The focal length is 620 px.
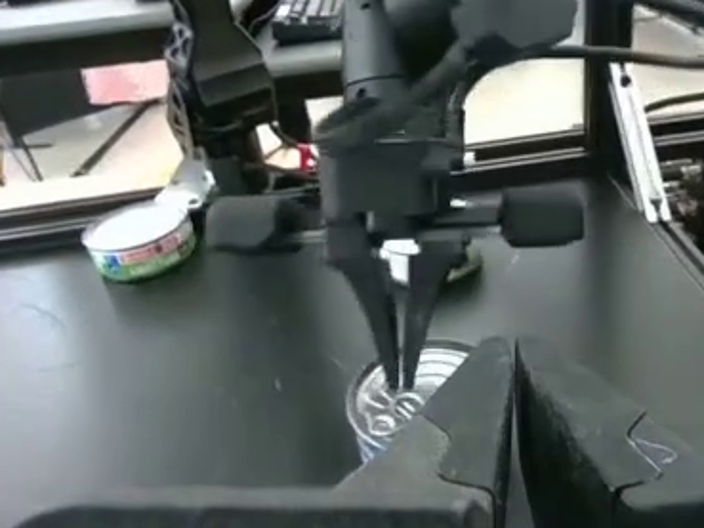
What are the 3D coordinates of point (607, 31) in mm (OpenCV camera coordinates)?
(224, -205, 511)

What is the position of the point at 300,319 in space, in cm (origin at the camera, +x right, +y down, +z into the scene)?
(-3.5, 4.0, 46.4)

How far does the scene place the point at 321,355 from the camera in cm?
42.4

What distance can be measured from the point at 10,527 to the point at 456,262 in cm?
27.4

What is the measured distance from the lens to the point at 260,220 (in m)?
0.31

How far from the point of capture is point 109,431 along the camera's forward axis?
1.324ft

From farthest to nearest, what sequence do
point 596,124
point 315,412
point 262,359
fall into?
point 596,124 → point 262,359 → point 315,412

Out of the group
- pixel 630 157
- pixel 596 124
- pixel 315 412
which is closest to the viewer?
pixel 315 412

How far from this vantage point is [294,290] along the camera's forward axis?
497 mm

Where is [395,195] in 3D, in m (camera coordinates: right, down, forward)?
(0.020, -0.031, 0.277)

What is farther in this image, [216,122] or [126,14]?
[126,14]

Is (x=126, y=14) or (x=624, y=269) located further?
(x=126, y=14)

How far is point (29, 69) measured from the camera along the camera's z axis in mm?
911

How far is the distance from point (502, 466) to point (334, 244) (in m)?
0.25

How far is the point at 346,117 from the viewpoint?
0.29 m

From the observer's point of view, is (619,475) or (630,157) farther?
(630,157)

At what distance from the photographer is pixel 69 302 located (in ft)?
1.78

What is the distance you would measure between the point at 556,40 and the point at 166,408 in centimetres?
31.7

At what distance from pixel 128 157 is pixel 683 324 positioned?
3185 mm

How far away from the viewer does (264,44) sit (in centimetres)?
92.4

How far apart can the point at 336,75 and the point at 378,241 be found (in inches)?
23.51

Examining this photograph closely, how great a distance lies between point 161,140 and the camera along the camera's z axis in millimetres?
3384

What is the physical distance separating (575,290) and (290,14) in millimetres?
709
